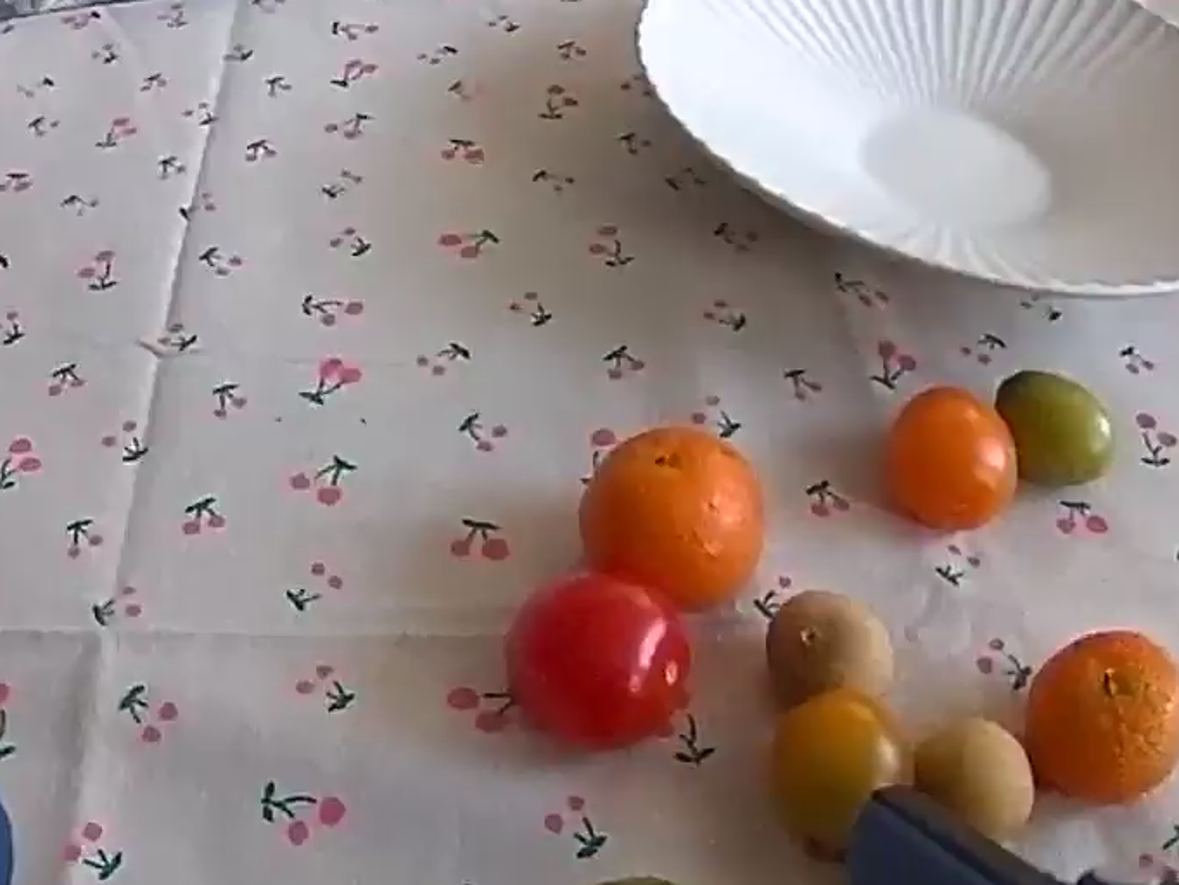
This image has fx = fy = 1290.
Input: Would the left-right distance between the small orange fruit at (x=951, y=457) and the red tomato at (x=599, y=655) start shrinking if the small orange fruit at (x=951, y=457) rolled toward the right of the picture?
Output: no
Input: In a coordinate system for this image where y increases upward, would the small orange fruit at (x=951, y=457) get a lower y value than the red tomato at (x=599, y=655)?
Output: no
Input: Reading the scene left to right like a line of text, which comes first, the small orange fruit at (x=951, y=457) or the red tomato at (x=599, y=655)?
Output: the red tomato
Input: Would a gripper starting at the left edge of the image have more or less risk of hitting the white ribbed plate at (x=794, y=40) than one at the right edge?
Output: less
